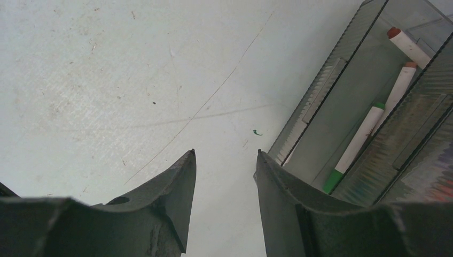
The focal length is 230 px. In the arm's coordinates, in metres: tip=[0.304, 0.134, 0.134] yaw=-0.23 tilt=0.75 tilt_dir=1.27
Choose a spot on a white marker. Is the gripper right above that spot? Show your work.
White marker: at (398, 37)
Where the gripper would land: (218, 128)
Offset right in the picture ≈ 0.196 m
Offset up in the picture ≈ 0.102 m
Picture right, in the arm's axes = (cos(yaw), sin(yaw)) = (cos(-0.23), sin(-0.23)) = (0.974, -0.228)
Picture up, in the arm's axes = (-sin(yaw), cos(yaw)) = (0.228, 0.974)
Move = offset right × picture right + offset up × picture up = 0.196 × (0.974, -0.228) + 0.102 × (0.228, 0.974) = (0.214, 0.055) m
Goal = tip + move = (0.304, 0.134) + (0.214, 0.055) = (0.518, 0.189) m
Distance to move = √(0.214² + 0.055²) = 0.221 m
Lined up (within 0.02 m)? 0.221 ≥ 0.02, so no
